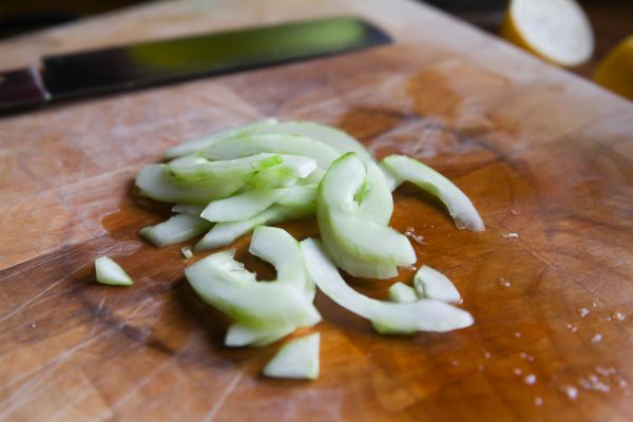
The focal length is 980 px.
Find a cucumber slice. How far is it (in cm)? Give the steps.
Location: (379, 308)
Endpoints: (307, 266), (463, 327)
Apparent span = sqrt((463 - 307)^2 + (327 - 266)^2) = 168 px
Actual span ≈ 4.5 cm
Distance from the camera = focal length * actual span / apparent span = 980 * 4.5 / 168 = 26.2 cm
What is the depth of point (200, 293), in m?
0.266
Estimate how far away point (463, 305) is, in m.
0.270
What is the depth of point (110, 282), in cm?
27.4
